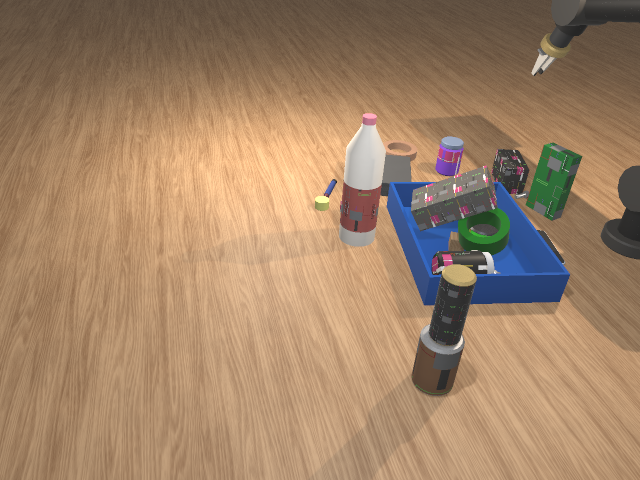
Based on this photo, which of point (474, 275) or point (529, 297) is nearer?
point (474, 275)

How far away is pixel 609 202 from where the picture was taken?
1.570 metres

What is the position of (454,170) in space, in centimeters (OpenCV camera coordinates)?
(39.8, -20.6, 163.7)

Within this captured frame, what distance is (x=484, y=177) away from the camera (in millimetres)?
1246

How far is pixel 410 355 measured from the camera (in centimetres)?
103.7

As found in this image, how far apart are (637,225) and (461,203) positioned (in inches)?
17.77

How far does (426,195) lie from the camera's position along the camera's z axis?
130.5cm

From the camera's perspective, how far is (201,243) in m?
1.300

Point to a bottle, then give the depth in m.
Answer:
[362, 184], 1.228 m

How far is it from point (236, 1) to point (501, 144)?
2298 mm

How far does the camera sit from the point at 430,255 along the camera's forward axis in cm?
130.3

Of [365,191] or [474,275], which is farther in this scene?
[365,191]

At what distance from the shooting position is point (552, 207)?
1455 millimetres

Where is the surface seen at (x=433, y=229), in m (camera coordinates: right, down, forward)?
(0.287, -0.027, 1.398)

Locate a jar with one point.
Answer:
(449, 156)

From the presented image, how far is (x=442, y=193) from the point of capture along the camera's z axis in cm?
127.7

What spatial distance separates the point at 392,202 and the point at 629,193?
556 millimetres

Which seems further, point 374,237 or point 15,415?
point 374,237

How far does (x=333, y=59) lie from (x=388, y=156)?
43.39 inches
